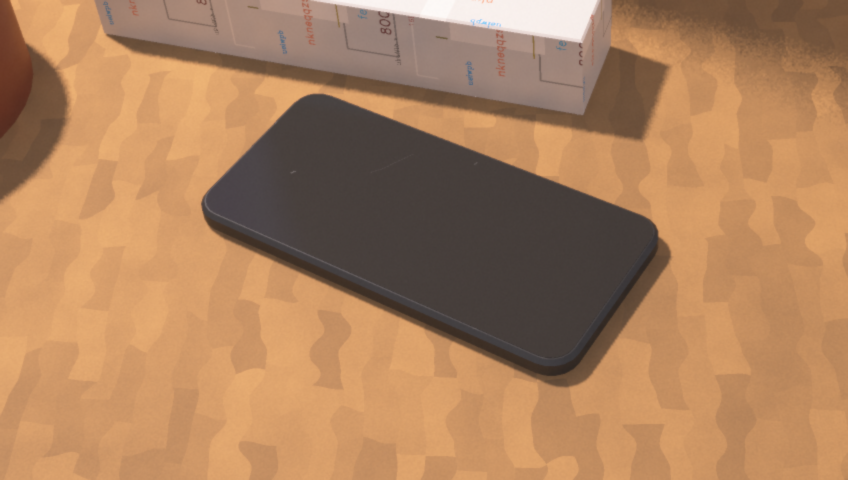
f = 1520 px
depth reading for the phone at pixel (435, 231) (meters) = 0.515
camera depth of point (610, 25) (meters) = 0.576
point (482, 226) depth (from camera) (meters) = 0.514
